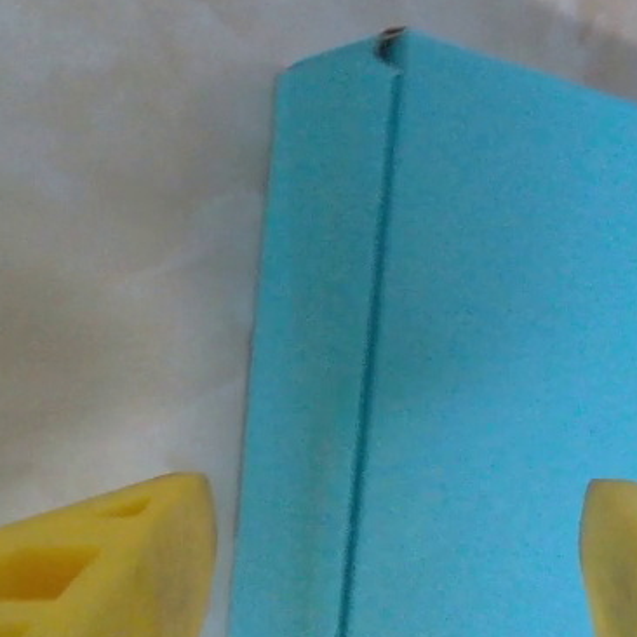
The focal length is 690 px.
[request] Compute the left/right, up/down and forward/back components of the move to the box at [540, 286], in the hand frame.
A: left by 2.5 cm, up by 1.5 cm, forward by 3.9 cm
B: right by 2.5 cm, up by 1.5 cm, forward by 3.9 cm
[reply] B
